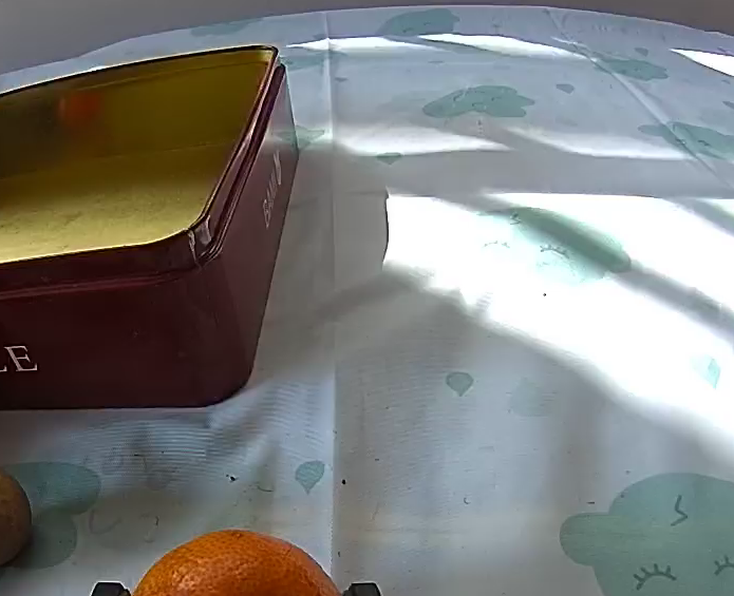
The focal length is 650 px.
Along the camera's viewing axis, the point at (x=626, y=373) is 17.4 cm out.
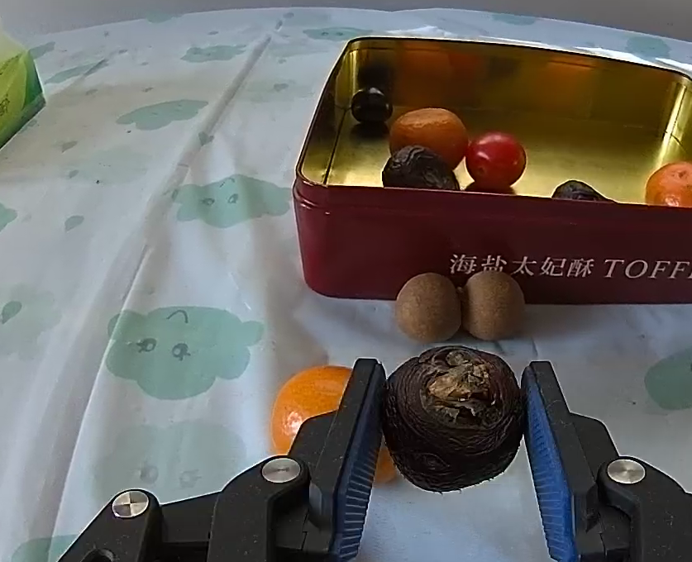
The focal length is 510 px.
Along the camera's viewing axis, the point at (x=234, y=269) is 21.8 cm out.
